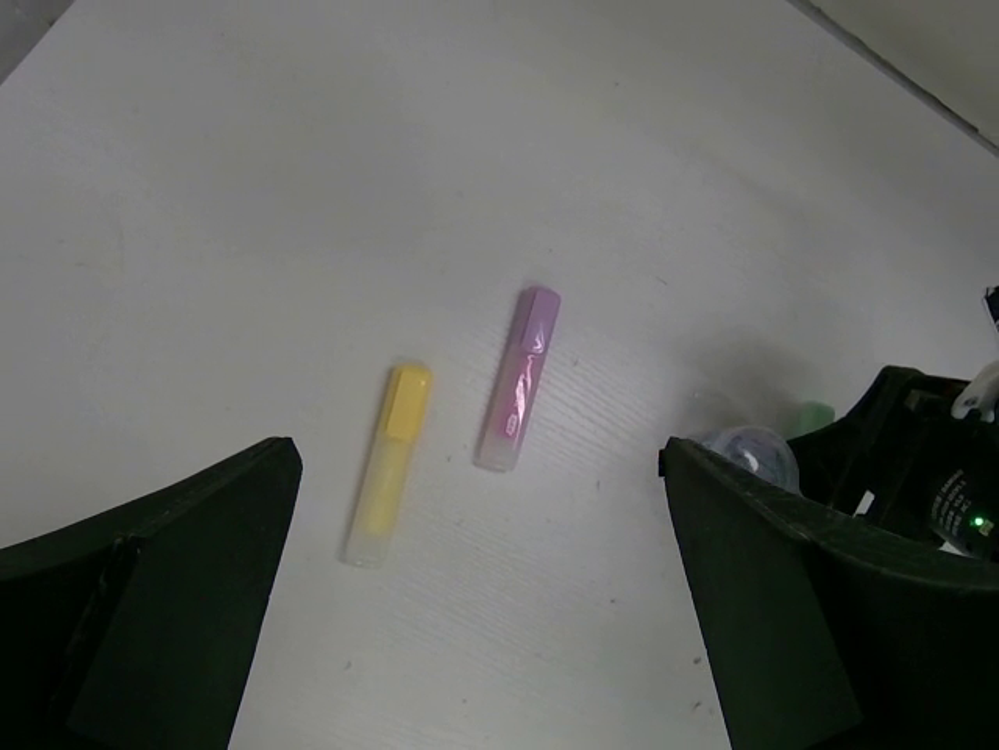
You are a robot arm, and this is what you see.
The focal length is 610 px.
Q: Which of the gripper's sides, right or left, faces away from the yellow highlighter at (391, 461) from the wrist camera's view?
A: right
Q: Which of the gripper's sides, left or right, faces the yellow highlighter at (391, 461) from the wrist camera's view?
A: left
